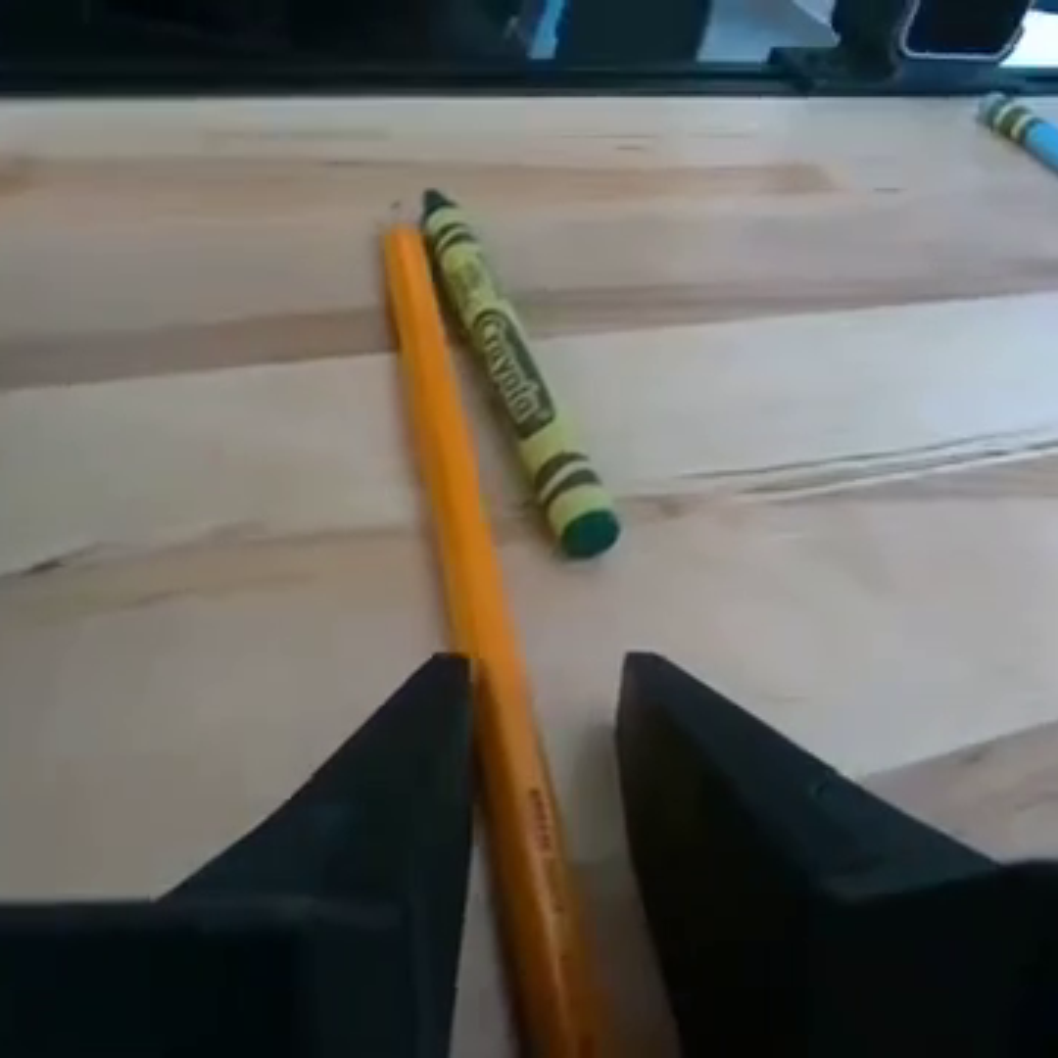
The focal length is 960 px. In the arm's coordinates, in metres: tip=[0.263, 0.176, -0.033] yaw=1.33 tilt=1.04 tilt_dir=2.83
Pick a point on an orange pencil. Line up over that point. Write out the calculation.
Orange pencil: at (553, 971)
Spot straight below the gripper: (540, 700)
Error right in the image ≈ -0.003 m
Error up in the image ≈ -0.032 m
Image right, in the arm's axes = (cos(yaw), sin(yaw)) = (cos(1.33), sin(1.33)) = (0.238, 0.971)
Image up, in the arm's axes = (-sin(yaw), cos(yaw)) = (-0.971, 0.238)
Move = error right × image right + error up × image up = -0.003 × (0.238, 0.971) + (-0.032) × (-0.971, 0.238) = (0.030, -0.011) m
Target = tip + move = (0.263, 0.176) + (0.030, -0.011) = (0.293, 0.165) m
Length of the move = √(0.030² + (-0.011)²) = 0.032 m
Lined up already (within 0.02 m)? 0.032 ≥ 0.02, so no
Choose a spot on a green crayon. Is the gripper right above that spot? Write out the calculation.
Green crayon: at (565, 483)
Spot straight below the gripper: (540, 700)
Error right in the image ≈ 0.001 m
Error up in the image ≈ 0.021 m
Image right, in the arm's axes = (cos(yaw), sin(yaw)) = (cos(1.33), sin(1.33)) = (0.238, 0.971)
Image up, in the arm's axes = (-sin(yaw), cos(yaw)) = (-0.971, 0.238)
Move = error right × image right + error up × image up = 0.001 × (0.238, 0.971) + 0.021 × (-0.971, 0.238) = (-0.020, 0.006) m
Target = tip + move = (0.263, 0.176) + (-0.020, 0.006) = (0.243, 0.182) m
Length of the move = √((-0.020)² + 0.006²) = 0.021 m
Lined up (within 0.02 m)? 0.021 ≥ 0.02, so no
